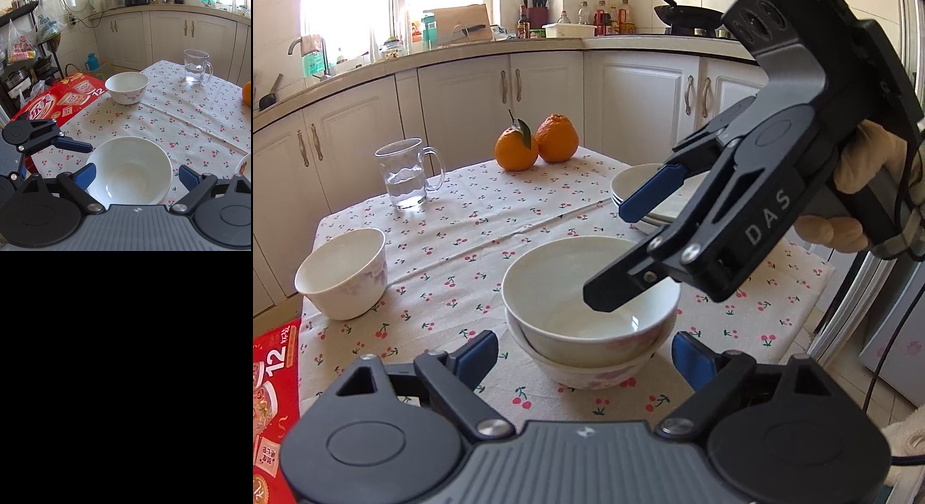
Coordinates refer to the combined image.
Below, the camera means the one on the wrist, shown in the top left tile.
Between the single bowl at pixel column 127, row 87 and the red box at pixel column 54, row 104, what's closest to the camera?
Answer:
Checking the single bowl at pixel column 127, row 87 against the red box at pixel column 54, row 104, the one with less depth is the single bowl.
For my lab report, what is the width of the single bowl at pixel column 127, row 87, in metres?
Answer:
Side to side, the width of the single bowl at pixel column 127, row 87 is about 0.092m.
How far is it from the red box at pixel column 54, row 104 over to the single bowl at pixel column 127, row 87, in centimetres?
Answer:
From the red box at pixel column 54, row 104 to the single bowl at pixel column 127, row 87 it is 30.1cm.
